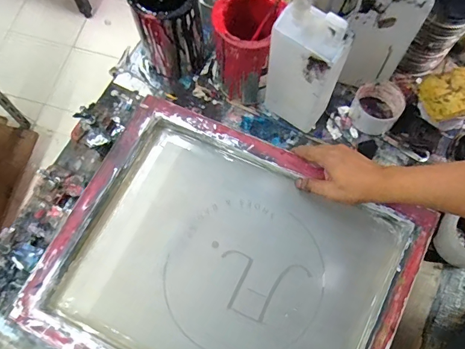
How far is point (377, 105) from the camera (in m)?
0.617
